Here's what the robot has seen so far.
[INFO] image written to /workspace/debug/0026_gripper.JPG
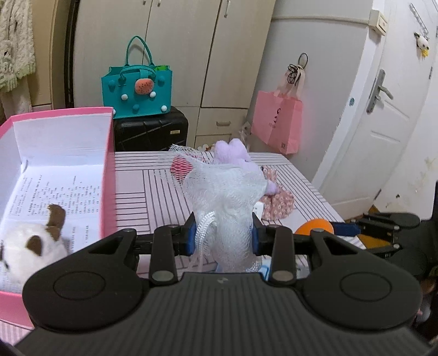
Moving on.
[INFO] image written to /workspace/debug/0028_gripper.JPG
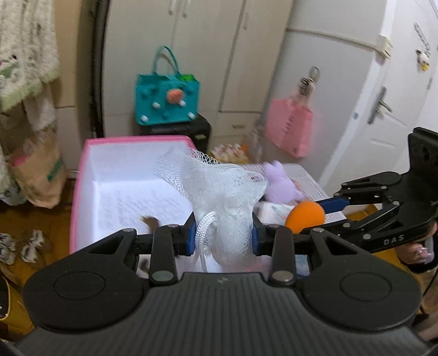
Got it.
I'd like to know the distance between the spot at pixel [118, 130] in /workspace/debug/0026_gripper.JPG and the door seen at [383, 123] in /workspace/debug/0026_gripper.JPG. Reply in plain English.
The 3D distance between the spot at pixel [118, 130] in /workspace/debug/0026_gripper.JPG and the door seen at [383, 123] in /workspace/debug/0026_gripper.JPG comes to 131.1 cm.
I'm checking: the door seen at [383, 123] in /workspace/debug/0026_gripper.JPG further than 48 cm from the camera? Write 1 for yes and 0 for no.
1
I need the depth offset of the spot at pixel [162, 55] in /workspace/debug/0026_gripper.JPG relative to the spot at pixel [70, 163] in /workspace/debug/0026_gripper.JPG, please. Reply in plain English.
The difference in camera distance, the spot at pixel [162, 55] in /workspace/debug/0026_gripper.JPG minus the spot at pixel [70, 163] in /workspace/debug/0026_gripper.JPG, is 57.0 cm.
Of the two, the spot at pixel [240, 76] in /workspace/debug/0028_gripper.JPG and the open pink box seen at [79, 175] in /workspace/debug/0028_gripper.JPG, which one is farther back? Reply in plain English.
Looking at the spot at pixel [240, 76] in /workspace/debug/0028_gripper.JPG and the open pink box seen at [79, 175] in /workspace/debug/0028_gripper.JPG, the one further back is the spot at pixel [240, 76] in /workspace/debug/0028_gripper.JPG.
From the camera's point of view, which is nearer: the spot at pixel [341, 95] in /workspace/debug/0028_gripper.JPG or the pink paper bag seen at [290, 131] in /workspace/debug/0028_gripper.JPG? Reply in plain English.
Between the spot at pixel [341, 95] in /workspace/debug/0028_gripper.JPG and the pink paper bag seen at [290, 131] in /workspace/debug/0028_gripper.JPG, the one closer to the camera is the spot at pixel [341, 95] in /workspace/debug/0028_gripper.JPG.
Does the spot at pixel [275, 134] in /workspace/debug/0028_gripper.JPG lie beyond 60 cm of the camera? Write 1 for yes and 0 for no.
1
